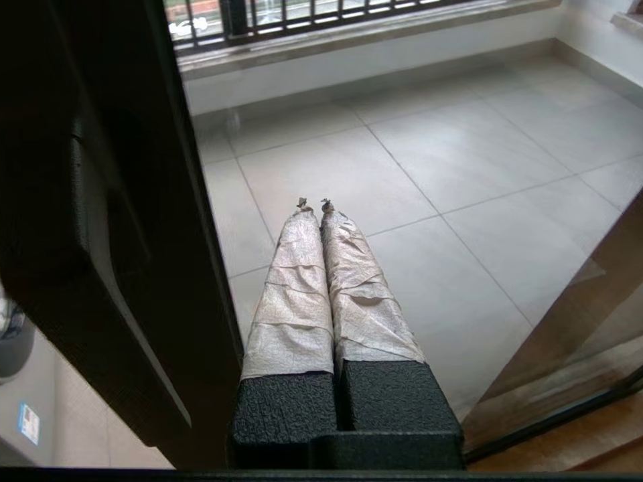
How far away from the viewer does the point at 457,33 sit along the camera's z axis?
2101mm

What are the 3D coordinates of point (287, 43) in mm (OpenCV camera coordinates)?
(-157, -881, 1942)

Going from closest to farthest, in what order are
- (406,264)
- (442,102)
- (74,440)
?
1. (74,440)
2. (406,264)
3. (442,102)

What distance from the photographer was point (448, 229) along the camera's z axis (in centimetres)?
159.8

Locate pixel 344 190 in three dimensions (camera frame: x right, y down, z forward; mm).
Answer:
(85, -195, 1696)

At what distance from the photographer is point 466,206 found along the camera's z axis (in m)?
1.675

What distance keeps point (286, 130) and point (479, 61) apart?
43.36 inches

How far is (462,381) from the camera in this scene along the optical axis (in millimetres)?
1243

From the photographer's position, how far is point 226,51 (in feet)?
6.229

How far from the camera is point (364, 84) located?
2108 millimetres

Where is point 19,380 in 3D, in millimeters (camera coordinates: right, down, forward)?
(-651, 301, 870)

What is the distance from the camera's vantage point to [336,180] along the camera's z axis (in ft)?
5.674

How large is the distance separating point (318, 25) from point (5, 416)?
6.340 feet

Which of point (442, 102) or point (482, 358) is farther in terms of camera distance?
point (442, 102)

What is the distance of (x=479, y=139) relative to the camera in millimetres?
1920

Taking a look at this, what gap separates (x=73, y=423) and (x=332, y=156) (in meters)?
1.305

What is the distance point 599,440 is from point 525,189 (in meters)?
0.924

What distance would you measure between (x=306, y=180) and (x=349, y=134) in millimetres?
342

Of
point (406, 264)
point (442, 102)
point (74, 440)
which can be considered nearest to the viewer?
point (74, 440)

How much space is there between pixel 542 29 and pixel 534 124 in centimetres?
61.5

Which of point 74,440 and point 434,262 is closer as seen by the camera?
point 74,440

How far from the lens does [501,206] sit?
1.680 meters

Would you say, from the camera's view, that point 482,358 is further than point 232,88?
No
